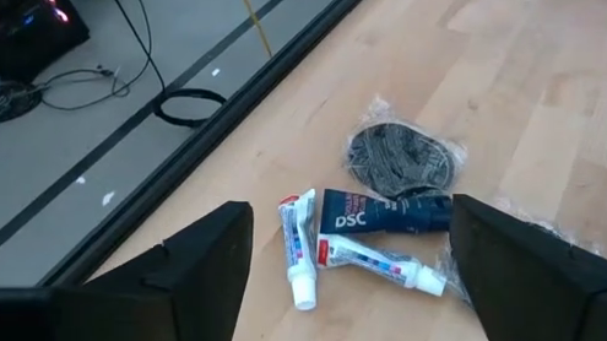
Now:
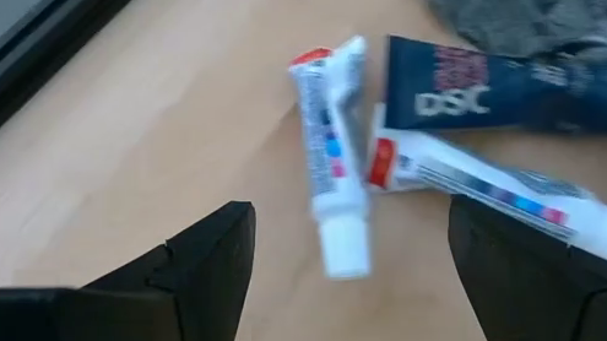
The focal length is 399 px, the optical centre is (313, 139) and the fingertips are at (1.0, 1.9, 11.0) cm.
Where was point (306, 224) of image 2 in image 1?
[286, 285]
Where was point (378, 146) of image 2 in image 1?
[320, 243]
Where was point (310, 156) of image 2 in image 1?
[287, 249]
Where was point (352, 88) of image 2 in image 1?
[308, 216]
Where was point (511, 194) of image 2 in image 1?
[377, 261]
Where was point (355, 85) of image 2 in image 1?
[310, 214]
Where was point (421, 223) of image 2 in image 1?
[344, 282]
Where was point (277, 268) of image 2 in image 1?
[272, 308]
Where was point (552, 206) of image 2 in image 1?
[395, 265]
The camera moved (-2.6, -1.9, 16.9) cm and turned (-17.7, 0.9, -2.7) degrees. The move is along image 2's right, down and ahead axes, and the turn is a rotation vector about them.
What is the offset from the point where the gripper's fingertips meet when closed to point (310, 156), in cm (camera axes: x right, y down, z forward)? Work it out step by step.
Same point in image 1: (287, 249)
Lens distortion: small
Corrected for the turn = (287, 249) rotated by (17.7, -0.9, 2.7) degrees = (280, 122)
Disparity in y = 122 - 156 = -34 px
Pixels from centre = 122 - 139 = -17 px
Depth = (focal length * move down - pixels from centre * move ahead) / disparity = (399 * (-1.9) - (-17) * 16.9) / (-34) = (-758.1 - (-287.3)) / (-34) = -470.8 / (-34) = 13.8 cm
Right of the camera = (x - centre x) * depth / focal length = (310 - 313) * 13.8 / 399 = -0.1 cm
Down from the camera = (y - centre y) * depth / focal length = (156 - 139) * 13.8 / 399 = 0.6 cm
From the fingertips = (right, down, depth) - fingertips = (-0.1, 0.6, 13.8) - (1.0, 1.9, 11.0) = (-1.1, -1.3, 2.8) cm
Is that point where the fingertips would close? no
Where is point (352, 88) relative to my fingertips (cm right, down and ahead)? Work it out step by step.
Same point in image 1: (308, 216)
Lens distortion: small
Corrected for the turn = (308, 216) rotated by (17.7, -0.9, 2.7) degrees = (301, 91)
Disparity in x = 301 - 352 = -51 px
Pixels from centre = 301 - 313 = -12 px
Depth = (focal length * move right - pixels from centre * move ahead) / disparity = (399 * (-2.6) - (-12) * 16.9) / (-51) = (-1037.4 - (-202.8)) / (-51) = -834.6 / (-51) = 16.4 cm
Right of the camera = (x - centre x) * depth / focal length = (352 - 313) * 16.4 / 399 = 1.6 cm
Down from the camera = (y - centre y) * depth / focal length = (88 - 139) * 16.4 / 399 = -2.1 cm
From the fingertips = (right, down, depth) - fingertips = (1.6, -2.1, 16.4) - (1.0, 1.9, 11.0) = (0.6, -4.0, 5.4) cm
Is that point where the fingertips would close? no
